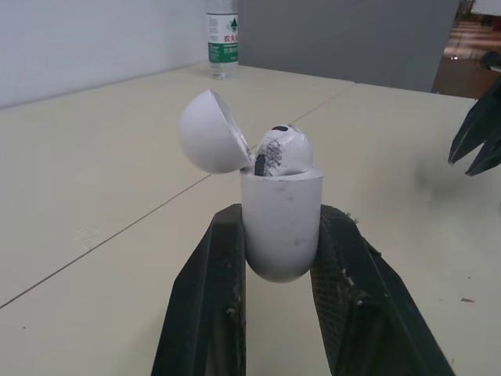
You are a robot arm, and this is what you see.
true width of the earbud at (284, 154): 13 millimeters
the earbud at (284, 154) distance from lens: 72 millimeters
